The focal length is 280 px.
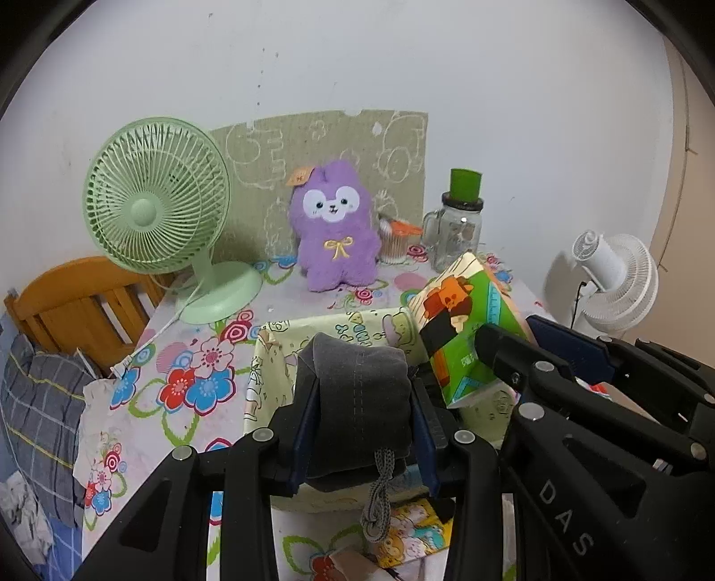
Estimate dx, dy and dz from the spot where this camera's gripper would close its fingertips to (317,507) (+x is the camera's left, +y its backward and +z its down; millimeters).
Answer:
(31, -31, 107)

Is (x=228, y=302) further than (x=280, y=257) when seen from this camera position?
No

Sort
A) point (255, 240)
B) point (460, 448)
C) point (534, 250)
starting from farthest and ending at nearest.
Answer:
point (534, 250) → point (255, 240) → point (460, 448)

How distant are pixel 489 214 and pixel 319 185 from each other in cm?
38.9

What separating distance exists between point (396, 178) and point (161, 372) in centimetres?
52.4

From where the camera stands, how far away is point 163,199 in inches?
9.28

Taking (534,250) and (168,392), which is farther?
(534,250)

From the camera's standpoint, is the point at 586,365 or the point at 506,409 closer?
the point at 586,365

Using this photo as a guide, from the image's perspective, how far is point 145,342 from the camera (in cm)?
36.1

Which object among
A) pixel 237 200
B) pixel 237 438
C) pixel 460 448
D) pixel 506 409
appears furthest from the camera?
pixel 237 200

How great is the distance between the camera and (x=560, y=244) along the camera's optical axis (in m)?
0.630

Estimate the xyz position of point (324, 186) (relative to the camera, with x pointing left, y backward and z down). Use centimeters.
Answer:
(6.0, -41.7, -20.8)

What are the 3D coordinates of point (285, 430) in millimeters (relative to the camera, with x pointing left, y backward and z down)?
(24, -80, 38)

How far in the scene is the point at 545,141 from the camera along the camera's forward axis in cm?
43.9

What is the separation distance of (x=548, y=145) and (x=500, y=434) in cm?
65.0

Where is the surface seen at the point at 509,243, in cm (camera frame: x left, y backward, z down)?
(-37.5, -60.8, -17.4)

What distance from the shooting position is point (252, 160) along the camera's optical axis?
418mm

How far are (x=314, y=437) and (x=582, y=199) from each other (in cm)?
86.2

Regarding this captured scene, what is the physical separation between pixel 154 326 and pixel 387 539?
47.7cm

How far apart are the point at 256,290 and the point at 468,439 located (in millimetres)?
444

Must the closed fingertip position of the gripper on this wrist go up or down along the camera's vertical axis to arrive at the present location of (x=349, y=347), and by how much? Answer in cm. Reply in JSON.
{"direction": "up", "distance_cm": 1.9}

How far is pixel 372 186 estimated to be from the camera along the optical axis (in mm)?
489

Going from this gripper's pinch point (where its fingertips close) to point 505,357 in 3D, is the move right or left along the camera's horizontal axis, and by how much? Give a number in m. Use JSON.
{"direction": "right", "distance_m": 0.057}

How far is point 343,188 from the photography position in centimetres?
42.2

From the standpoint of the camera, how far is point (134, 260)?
0.266 meters

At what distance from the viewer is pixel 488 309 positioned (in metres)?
0.125

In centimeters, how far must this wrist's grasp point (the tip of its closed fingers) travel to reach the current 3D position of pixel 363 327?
13.1
